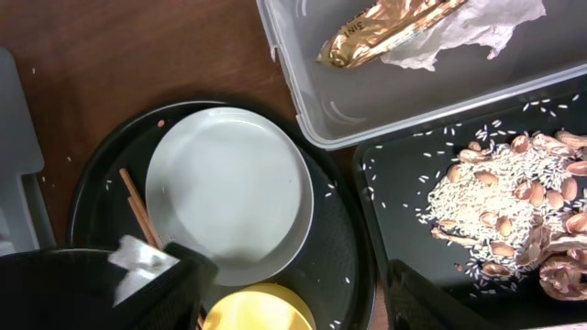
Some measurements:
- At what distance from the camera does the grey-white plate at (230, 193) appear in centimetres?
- 32.4 centimetres.
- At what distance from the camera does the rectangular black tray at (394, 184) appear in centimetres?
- 28.9 centimetres.
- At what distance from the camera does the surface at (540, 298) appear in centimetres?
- 26.6 centimetres.
